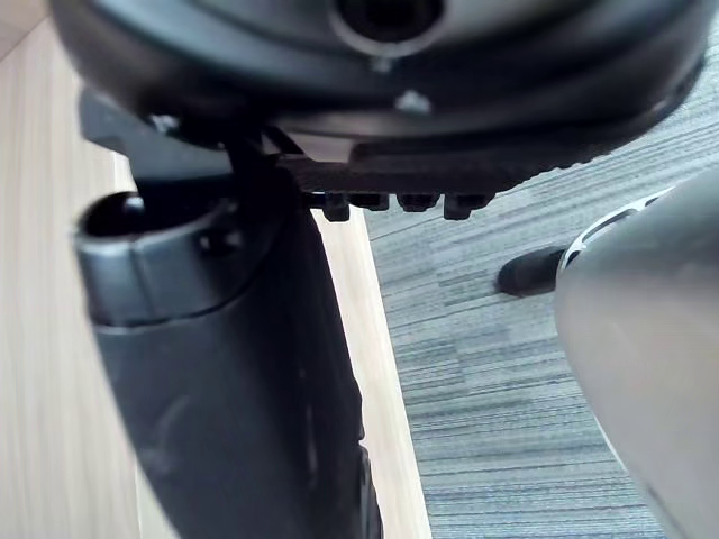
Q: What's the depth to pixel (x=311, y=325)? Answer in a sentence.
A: The camera sees pixel (x=311, y=325) at a depth of 2.4 inches.
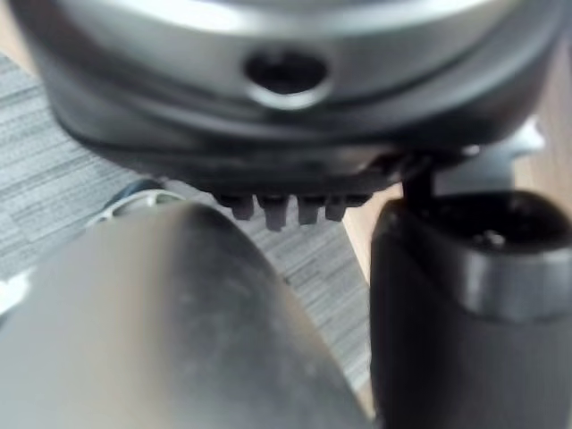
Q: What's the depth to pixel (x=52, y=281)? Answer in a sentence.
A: The camera sees pixel (x=52, y=281) at a depth of 2.5 inches.
